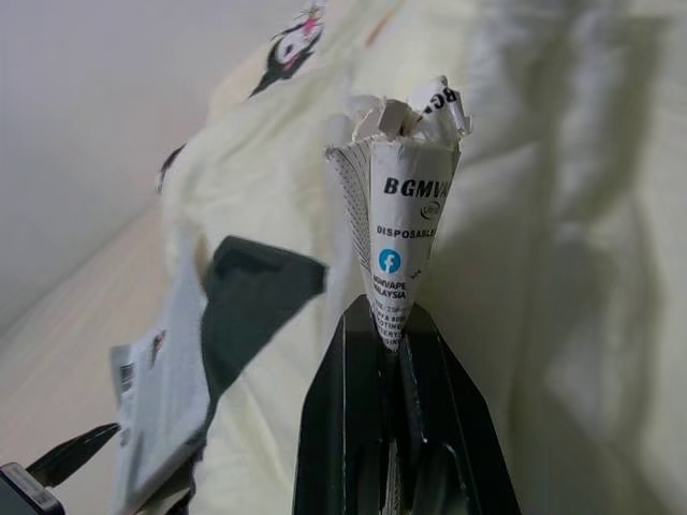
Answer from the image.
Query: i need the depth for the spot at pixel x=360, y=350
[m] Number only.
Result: 0.077
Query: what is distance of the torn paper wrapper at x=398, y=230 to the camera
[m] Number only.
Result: 0.068
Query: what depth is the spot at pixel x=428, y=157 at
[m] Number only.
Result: 0.064
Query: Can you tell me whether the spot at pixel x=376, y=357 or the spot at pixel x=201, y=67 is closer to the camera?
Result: spot at pixel x=376, y=357
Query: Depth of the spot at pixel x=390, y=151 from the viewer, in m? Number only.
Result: 0.063
